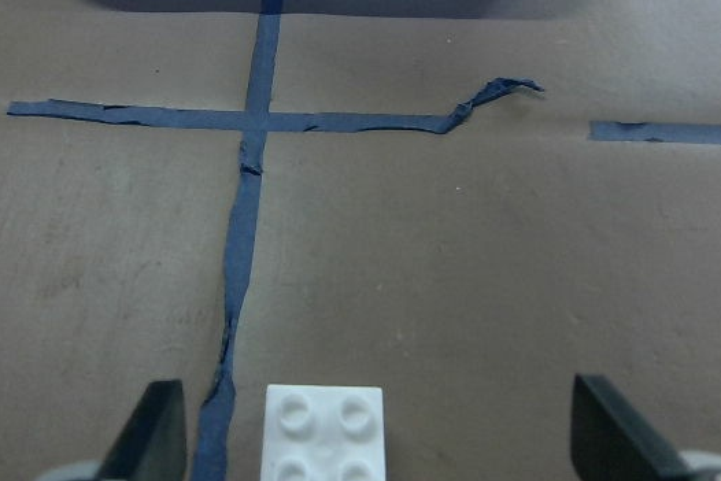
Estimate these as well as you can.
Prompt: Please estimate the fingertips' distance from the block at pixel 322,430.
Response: Close to 0.019 m.

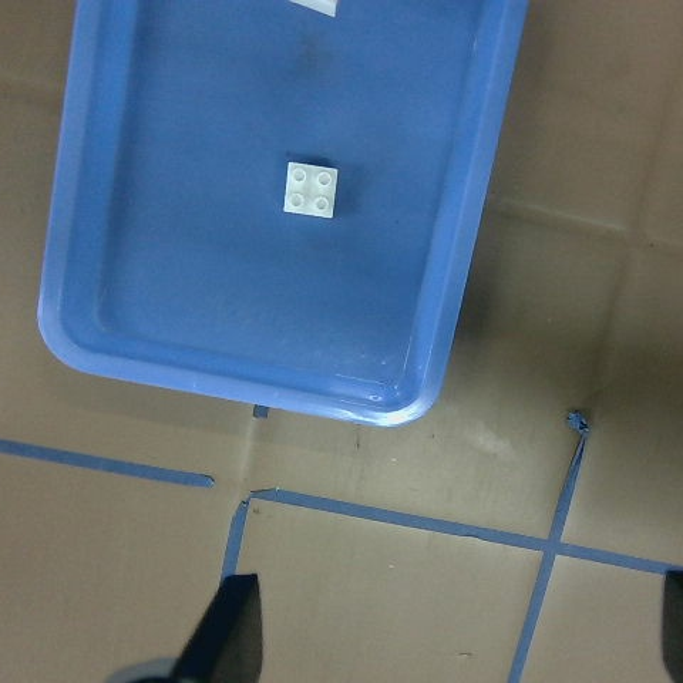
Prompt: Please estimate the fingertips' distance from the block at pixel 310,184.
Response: Close to 0.320 m.

